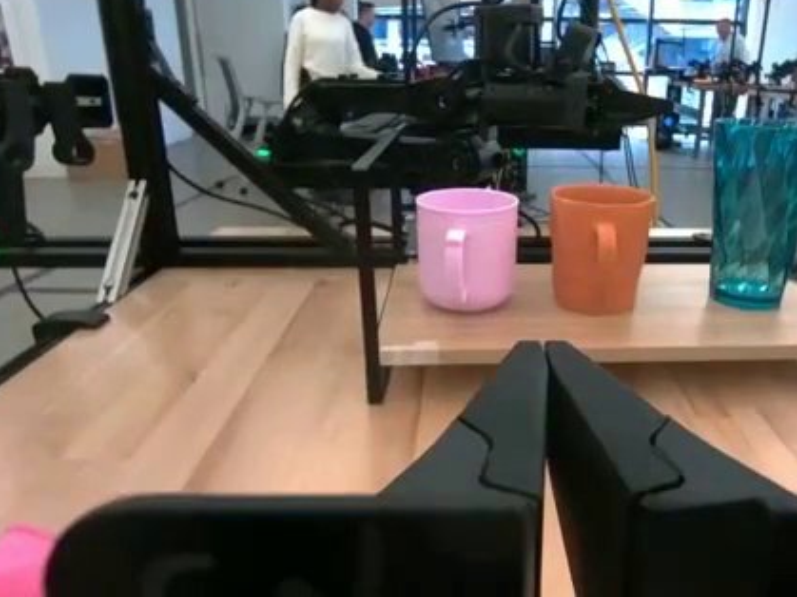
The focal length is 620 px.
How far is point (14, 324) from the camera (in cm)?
247.5
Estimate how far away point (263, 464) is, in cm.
40.1
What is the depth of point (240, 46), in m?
5.204
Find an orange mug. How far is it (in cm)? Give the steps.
Pixel: (600, 210)
Opposite edges: (552, 249), (645, 249)
Apparent size = 645 − 552 = 93 px
True size ≈ 7.7 cm
Distance = focal length × true size / apparent size = 620 × 7.7 / 93 = 51.3 cm
